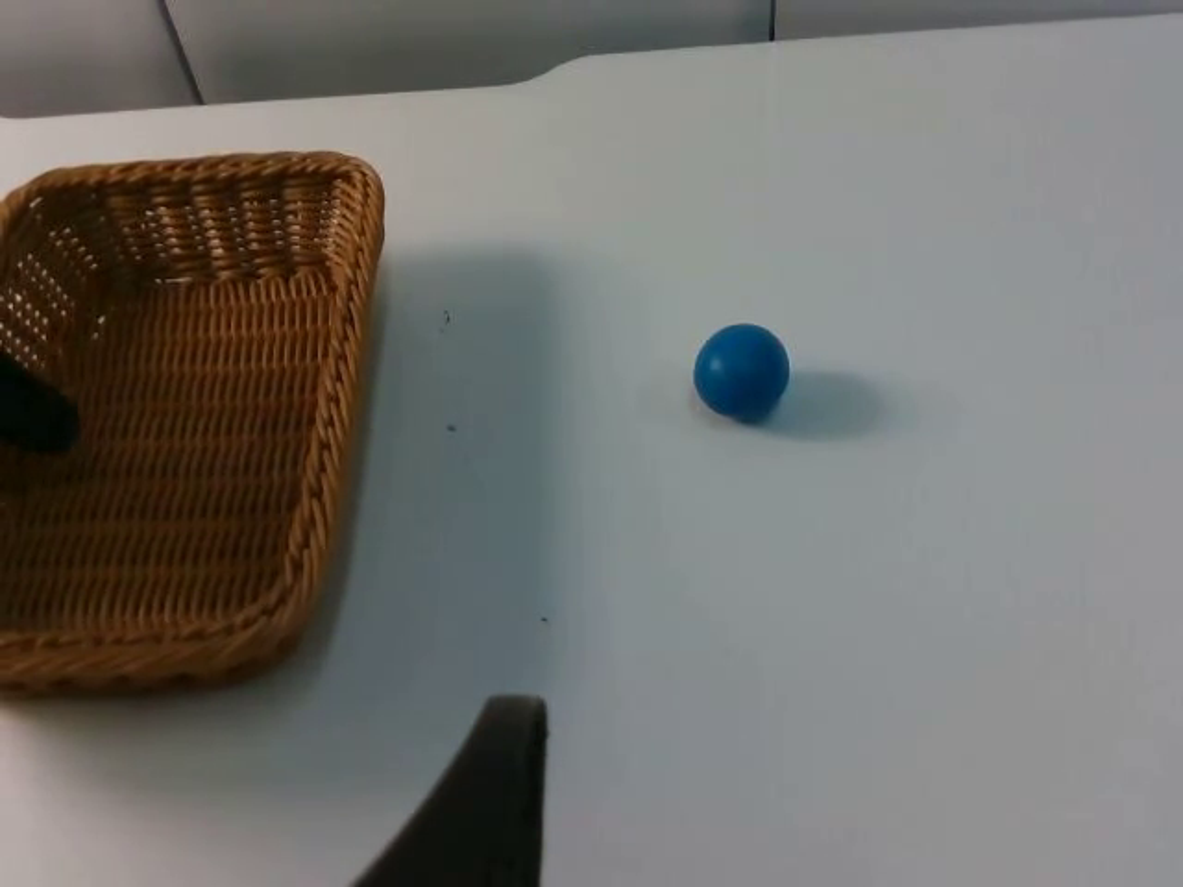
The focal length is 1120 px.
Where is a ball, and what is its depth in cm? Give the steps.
Position in the image: (743, 370)
Opposite edges: (720, 415), (764, 327)
Size in the image = sqrt((764 - 720)**2 + (415 - 327)**2) = 98 px
Physical size ~ 4.3 cm
Distance = focal length * physical size / size in the image = 1120 * 4.3 / 98 = 49.1 cm
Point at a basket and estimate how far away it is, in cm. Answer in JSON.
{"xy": [165, 409], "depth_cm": 53.1}
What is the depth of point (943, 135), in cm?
62.1
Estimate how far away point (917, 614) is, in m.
0.43
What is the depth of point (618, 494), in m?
0.48
